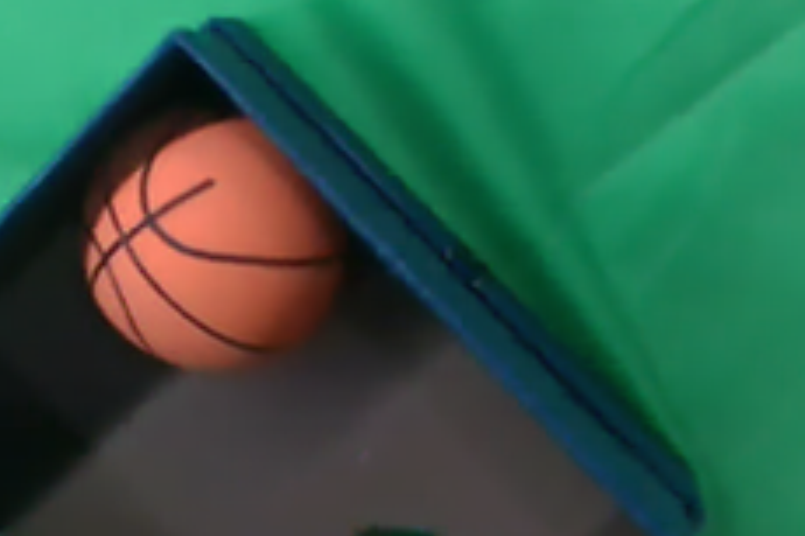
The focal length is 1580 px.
For this image, determine the depth of the orange basketball.

33.4 cm

how wide is the orange basketball, more than 3 cm?

yes

